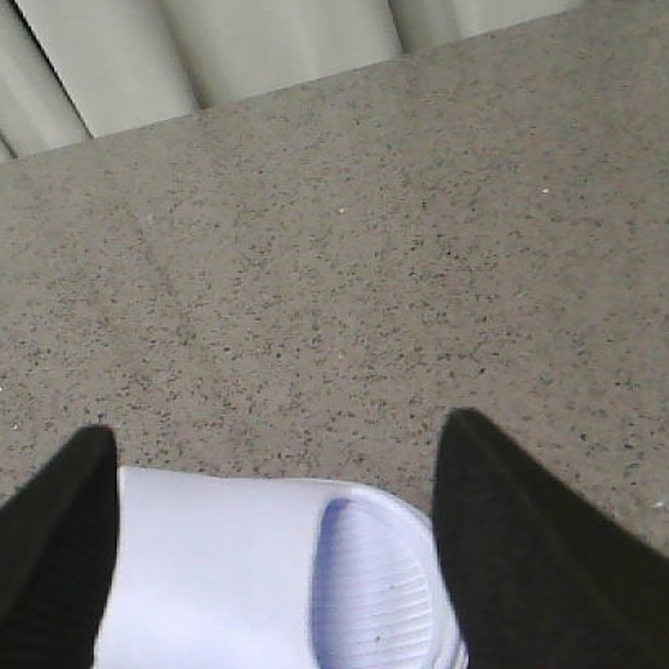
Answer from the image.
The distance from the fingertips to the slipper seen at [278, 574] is 170 millimeters.
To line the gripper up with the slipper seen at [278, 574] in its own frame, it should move 1 millimeter right and 123 millimeters down.
